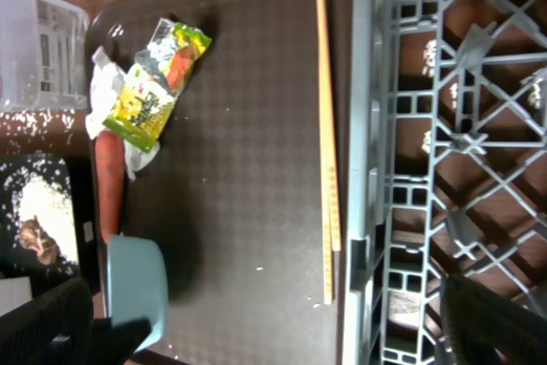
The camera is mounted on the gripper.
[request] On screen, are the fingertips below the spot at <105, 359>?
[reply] No.
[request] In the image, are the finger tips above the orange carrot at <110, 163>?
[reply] No.
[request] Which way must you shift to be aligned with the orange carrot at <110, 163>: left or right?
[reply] That's left.
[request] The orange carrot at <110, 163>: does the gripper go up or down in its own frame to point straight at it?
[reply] Go down.
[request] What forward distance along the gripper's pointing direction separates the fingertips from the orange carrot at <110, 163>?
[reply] 264 millimetres from the fingertips.
